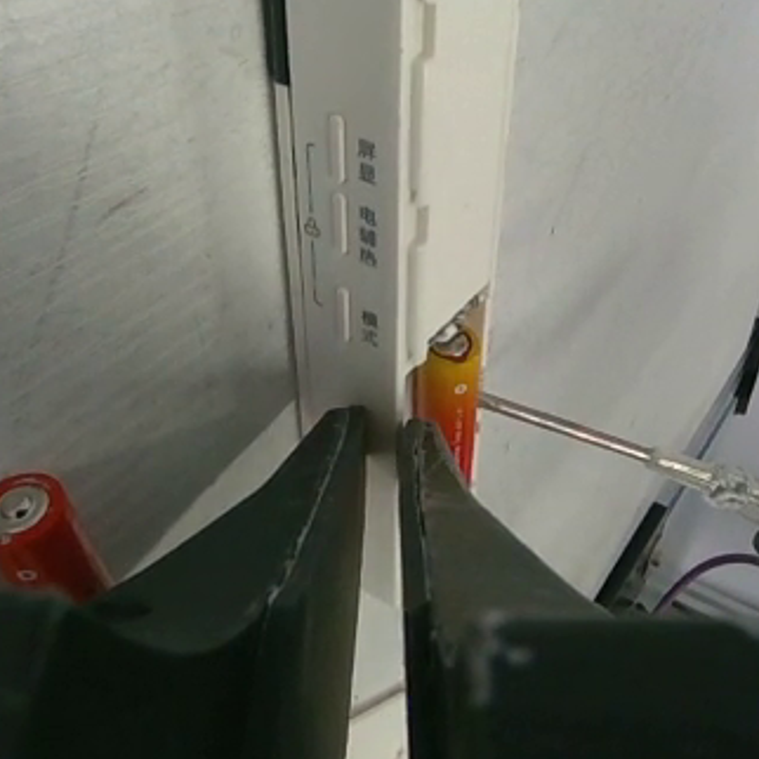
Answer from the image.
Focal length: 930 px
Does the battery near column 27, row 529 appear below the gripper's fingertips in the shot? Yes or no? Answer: Yes.
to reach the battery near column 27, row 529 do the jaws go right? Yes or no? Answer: No.
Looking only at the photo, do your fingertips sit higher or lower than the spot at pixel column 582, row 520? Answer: Higher.
